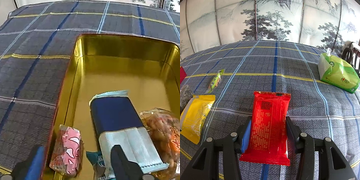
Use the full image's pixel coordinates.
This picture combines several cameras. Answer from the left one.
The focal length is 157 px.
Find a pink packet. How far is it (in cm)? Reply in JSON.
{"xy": [69, 151], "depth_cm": 15.3}
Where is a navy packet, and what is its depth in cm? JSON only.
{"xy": [118, 121], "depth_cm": 16.7}
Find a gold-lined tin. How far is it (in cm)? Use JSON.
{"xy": [128, 57], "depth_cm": 26.2}
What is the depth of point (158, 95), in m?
0.217
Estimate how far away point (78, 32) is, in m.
0.331
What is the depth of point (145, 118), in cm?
16.8
